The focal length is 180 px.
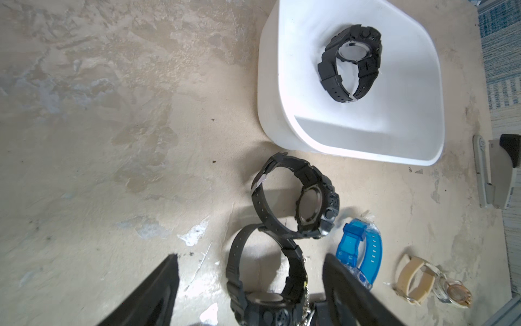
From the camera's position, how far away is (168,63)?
16.5 centimetres

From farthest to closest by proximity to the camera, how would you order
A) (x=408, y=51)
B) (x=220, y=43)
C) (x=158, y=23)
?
1. (x=408, y=51)
2. (x=220, y=43)
3. (x=158, y=23)

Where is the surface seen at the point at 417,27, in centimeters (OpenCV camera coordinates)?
(19.9, -14.7, 21.9)

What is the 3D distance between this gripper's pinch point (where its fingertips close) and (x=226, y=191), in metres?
0.087

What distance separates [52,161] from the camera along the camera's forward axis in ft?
0.424

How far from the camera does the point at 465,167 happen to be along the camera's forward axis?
1.258 ft

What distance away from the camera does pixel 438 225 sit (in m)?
0.324

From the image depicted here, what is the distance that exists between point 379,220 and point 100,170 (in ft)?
1.092

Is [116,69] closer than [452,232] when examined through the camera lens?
Yes

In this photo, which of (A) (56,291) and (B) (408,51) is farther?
(B) (408,51)

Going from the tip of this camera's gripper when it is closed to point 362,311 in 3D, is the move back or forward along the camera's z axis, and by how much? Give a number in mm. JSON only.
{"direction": "back", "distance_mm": 28}

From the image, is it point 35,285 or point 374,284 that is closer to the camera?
point 35,285

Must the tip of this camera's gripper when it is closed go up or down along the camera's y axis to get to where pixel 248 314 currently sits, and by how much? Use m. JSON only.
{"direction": "down", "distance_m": 0.060}

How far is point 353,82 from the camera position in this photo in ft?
0.848

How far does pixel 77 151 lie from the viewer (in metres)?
0.135

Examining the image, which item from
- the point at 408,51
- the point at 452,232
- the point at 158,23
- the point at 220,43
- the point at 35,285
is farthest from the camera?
the point at 452,232

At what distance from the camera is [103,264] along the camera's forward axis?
0.445 ft

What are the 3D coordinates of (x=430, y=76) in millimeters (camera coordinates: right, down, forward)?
(241, -103, 244)

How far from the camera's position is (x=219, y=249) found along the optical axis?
170mm

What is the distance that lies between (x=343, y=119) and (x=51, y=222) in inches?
11.90

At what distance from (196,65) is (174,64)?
2.0 centimetres

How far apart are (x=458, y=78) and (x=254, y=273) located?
584 mm

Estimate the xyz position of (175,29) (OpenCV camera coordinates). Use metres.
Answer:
(-0.071, -0.112, 0.170)

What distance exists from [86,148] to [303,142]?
6.48 inches

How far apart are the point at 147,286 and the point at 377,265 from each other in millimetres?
264

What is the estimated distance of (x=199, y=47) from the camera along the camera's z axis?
0.177 m

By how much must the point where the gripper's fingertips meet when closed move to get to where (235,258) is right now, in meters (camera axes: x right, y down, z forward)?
(-0.014, 0.028, 0.057)
